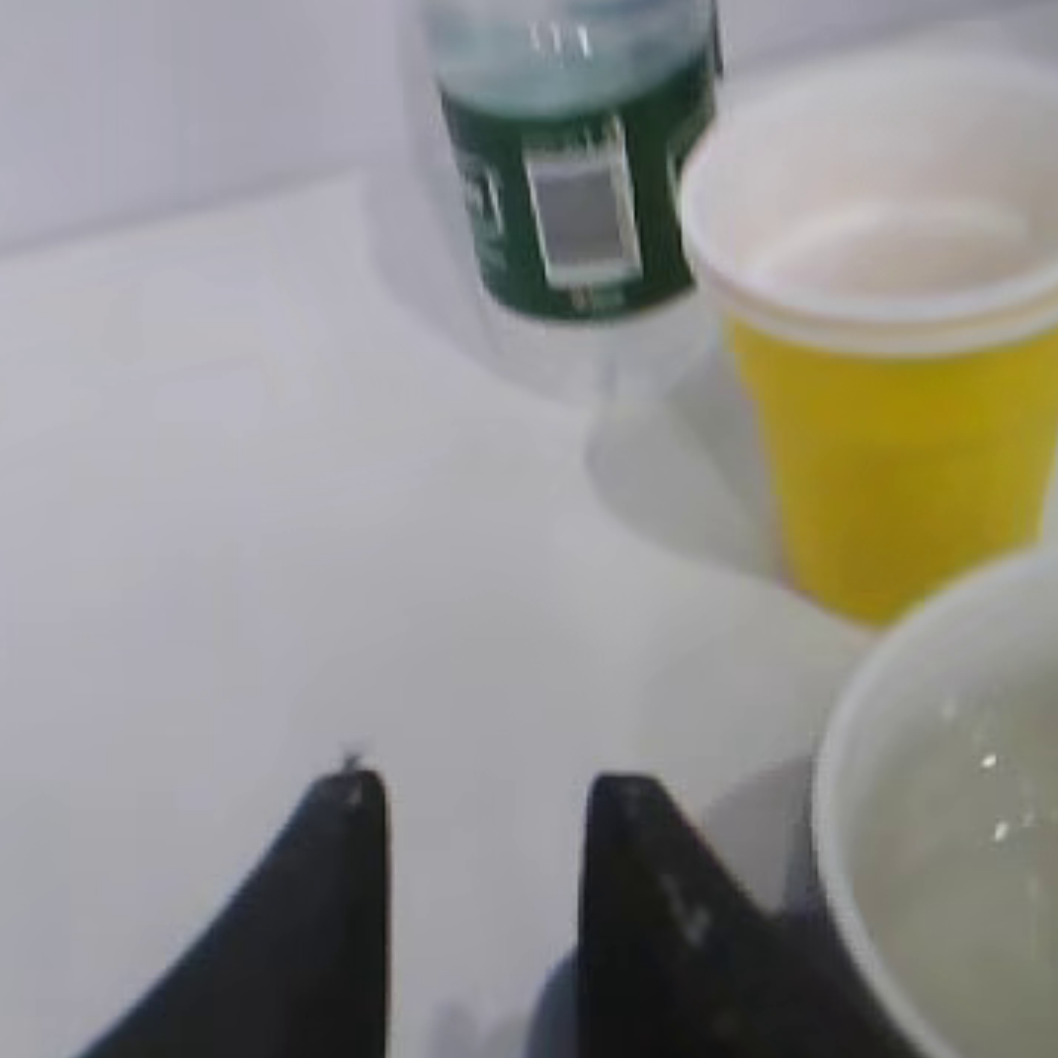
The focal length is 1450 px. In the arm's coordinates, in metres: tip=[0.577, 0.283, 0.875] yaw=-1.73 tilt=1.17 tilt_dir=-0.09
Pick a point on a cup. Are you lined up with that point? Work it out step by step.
Cup: at (914, 223)
Spot straight below the gripper: below the image
Gap right in the image ≈ 0.073 m
Gap up in the image ≈ 0.167 m
Image right, in the arm's axes = (cos(yaw), sin(yaw)) = (cos(-1.73), sin(-1.73)) = (-0.159, -0.987)
Image up, in the arm's axes = (-sin(yaw), cos(yaw)) = (0.987, -0.159)
Move = gap right · image right + gap up · image up = 0.073 · (-0.159, -0.987) + 0.167 · (0.987, -0.159) = (0.153, -0.099) m
Target = tip + move = (0.577, 0.283) + (0.153, -0.099) = (0.730, 0.184) m
Length of the move = √(0.153² + (-0.099)²) = 0.182 m
Lined up (within 0.02 m)? 0.182 ≥ 0.02, so no
